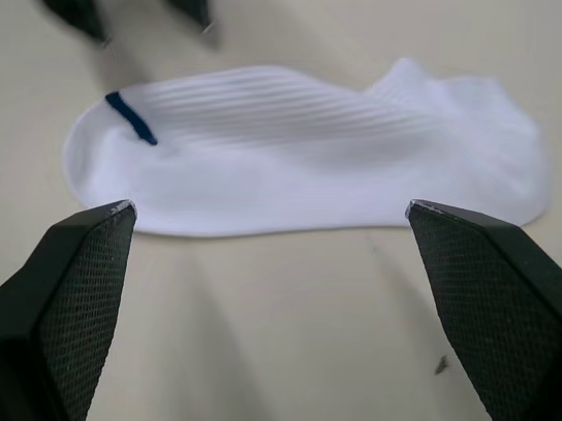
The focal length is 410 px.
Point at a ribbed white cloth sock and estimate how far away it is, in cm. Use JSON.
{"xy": [303, 147], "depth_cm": 19.8}
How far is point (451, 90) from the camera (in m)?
0.218
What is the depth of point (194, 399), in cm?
13.2
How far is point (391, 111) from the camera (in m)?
0.202
